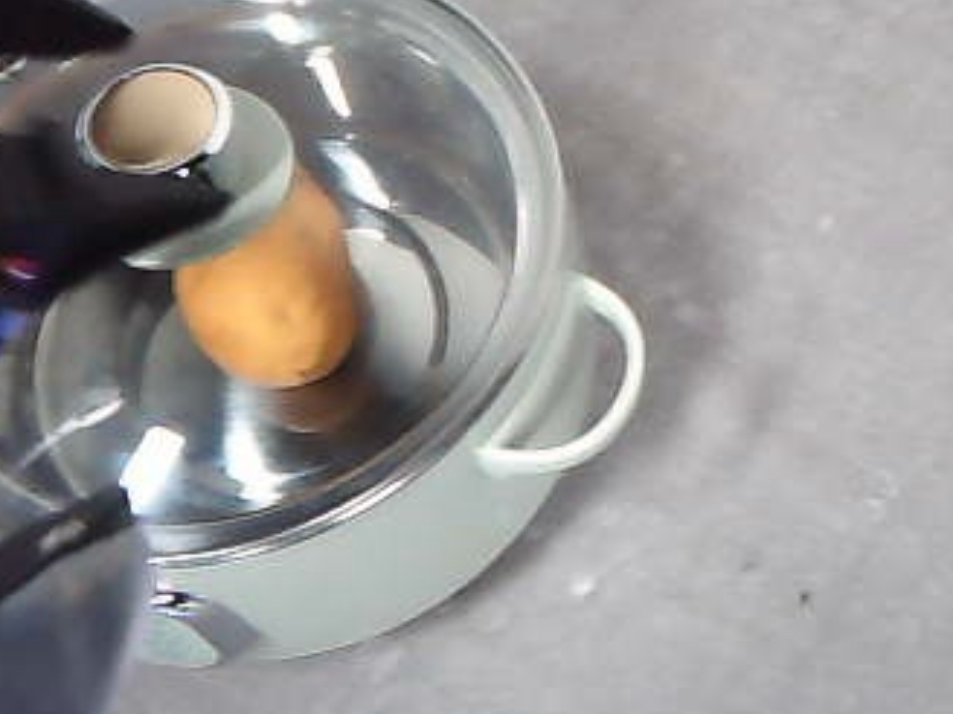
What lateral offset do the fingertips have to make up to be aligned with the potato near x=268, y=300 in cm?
11.9 cm left
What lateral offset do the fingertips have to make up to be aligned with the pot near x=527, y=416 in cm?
2.5 cm left
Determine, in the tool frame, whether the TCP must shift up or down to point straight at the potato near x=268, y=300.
down
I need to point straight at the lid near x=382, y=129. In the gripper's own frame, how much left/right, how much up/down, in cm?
8.8 cm left; 6.4 cm down
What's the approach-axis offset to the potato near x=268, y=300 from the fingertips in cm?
31.3 cm
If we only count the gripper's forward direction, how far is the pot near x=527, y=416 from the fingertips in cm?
26.3 cm
